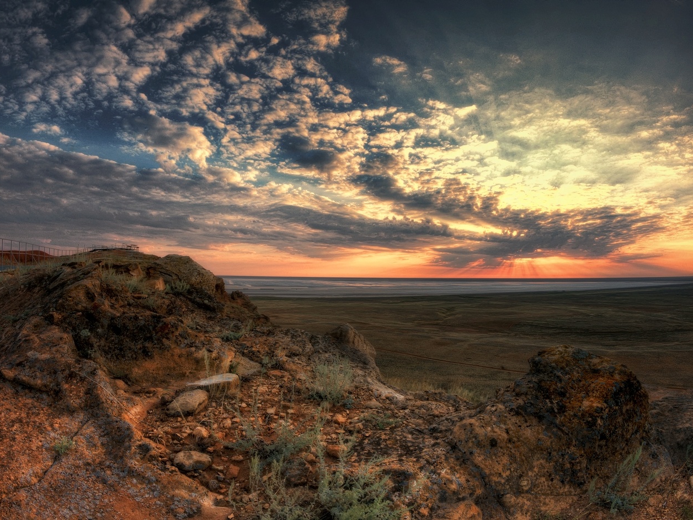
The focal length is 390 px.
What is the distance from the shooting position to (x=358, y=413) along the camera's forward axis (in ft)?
15.2

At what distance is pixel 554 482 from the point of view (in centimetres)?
346

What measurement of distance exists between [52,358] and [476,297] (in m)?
56.9

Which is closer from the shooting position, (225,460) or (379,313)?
(225,460)

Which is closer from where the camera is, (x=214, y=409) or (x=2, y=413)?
(x=2, y=413)

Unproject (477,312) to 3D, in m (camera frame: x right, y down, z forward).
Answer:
(12.01, 4.88, 35.58)

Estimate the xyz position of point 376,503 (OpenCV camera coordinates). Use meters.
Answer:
(0.21, 1.72, 2.73)

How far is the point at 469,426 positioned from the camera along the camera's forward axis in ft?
12.1

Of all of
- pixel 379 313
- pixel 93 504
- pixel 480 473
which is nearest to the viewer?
pixel 93 504

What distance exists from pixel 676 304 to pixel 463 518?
4796cm

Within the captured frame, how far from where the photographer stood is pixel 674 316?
29483 mm

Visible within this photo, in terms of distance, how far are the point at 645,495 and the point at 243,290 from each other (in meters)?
78.3

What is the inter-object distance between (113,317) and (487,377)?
11.5m

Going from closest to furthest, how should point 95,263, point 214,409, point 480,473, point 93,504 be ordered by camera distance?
point 93,504 → point 480,473 → point 214,409 → point 95,263

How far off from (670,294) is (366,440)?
67537 mm

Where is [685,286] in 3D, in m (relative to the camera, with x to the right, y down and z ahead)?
(69.18, 5.57, 79.55)

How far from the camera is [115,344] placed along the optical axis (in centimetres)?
515

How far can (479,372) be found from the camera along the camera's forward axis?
547 inches

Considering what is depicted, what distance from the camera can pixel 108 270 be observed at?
23.5 ft

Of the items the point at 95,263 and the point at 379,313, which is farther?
the point at 379,313

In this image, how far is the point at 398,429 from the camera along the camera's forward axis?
4150mm

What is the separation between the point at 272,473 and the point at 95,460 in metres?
1.60

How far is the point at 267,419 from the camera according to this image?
437cm
